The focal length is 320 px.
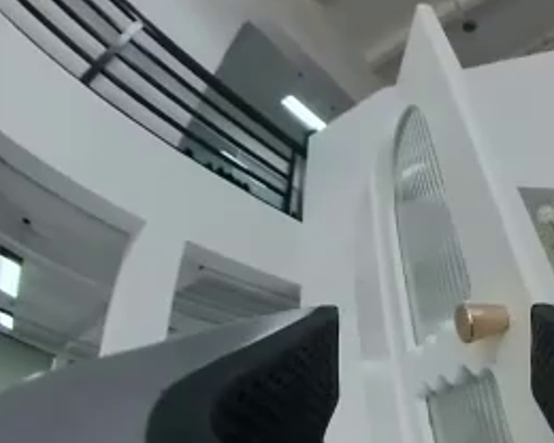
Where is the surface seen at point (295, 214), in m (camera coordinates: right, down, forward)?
(0.128, -0.052, 2.461)

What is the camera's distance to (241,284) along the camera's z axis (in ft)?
6.983

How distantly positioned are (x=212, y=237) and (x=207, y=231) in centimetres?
4.0

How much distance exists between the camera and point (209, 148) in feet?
7.442

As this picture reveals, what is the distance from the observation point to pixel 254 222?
6.744ft

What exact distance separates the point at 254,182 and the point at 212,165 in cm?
34.5

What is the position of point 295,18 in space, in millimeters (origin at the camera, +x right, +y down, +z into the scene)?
(41, -2302, 3381)

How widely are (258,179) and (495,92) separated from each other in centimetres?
174.8

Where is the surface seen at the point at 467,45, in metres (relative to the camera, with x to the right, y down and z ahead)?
(2.573, -2.552, 3.603)

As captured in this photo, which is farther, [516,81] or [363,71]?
[363,71]

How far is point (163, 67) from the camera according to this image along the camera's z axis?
84.88 inches

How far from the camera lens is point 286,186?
262.8cm

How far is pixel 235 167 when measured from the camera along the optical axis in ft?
7.744

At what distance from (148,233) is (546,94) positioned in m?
2.025

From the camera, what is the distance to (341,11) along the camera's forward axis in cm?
392.9

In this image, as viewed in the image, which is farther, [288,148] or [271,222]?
[288,148]

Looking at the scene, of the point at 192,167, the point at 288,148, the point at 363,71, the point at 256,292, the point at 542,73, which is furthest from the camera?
the point at 363,71

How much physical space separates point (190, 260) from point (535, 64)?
7.272 ft

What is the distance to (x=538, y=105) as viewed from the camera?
42.48 inches

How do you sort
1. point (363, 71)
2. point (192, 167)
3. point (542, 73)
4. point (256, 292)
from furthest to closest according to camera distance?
point (363, 71)
point (256, 292)
point (192, 167)
point (542, 73)

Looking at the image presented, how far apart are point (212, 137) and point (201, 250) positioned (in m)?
0.914

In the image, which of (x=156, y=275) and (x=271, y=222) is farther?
(x=271, y=222)

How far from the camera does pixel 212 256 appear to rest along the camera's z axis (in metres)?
1.880
